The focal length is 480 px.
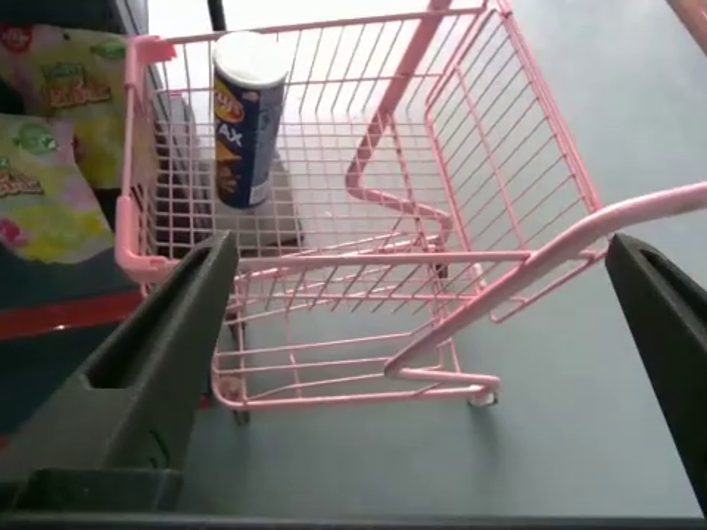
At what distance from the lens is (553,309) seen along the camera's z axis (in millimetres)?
1295

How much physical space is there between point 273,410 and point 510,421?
0.561 meters

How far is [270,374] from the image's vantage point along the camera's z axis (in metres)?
1.088

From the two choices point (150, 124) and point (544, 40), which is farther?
point (544, 40)

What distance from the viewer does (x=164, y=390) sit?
84mm

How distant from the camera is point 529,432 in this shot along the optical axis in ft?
3.749

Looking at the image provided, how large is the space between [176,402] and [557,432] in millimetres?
1247

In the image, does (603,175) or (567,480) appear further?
(603,175)

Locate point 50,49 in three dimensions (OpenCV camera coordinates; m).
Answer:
(-0.356, -0.256, 0.600)

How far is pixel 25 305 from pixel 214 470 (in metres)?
0.562

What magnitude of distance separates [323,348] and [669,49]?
1.875 meters

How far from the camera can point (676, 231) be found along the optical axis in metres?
1.472

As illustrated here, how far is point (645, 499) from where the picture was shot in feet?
3.629

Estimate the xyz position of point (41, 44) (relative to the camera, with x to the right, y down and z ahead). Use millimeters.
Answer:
(-364, -260, 598)

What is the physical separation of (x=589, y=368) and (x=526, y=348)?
0.178 metres

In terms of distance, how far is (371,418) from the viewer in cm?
111.5

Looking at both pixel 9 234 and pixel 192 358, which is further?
pixel 9 234

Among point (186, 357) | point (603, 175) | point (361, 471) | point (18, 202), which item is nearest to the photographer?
point (186, 357)

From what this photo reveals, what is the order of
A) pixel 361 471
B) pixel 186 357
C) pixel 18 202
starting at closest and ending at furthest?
1. pixel 186 357
2. pixel 18 202
3. pixel 361 471

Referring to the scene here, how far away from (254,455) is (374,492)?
272 mm

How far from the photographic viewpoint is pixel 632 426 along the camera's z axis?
1181mm

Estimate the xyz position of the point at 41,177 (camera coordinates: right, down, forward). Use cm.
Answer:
(-33.6, -9.5, 55.1)

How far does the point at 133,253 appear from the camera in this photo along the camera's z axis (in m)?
0.448
